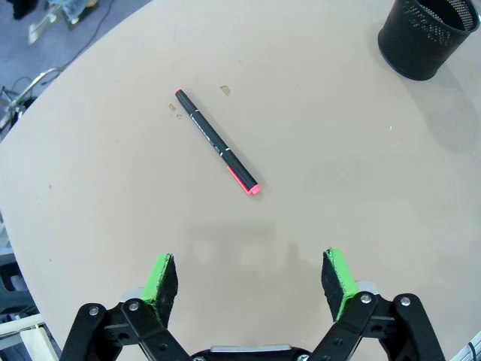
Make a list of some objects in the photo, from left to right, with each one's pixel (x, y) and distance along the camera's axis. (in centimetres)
1. black and red marker: [247, 182], 24.2 cm
2. black mesh pen holder: [417, 37], 18.2 cm

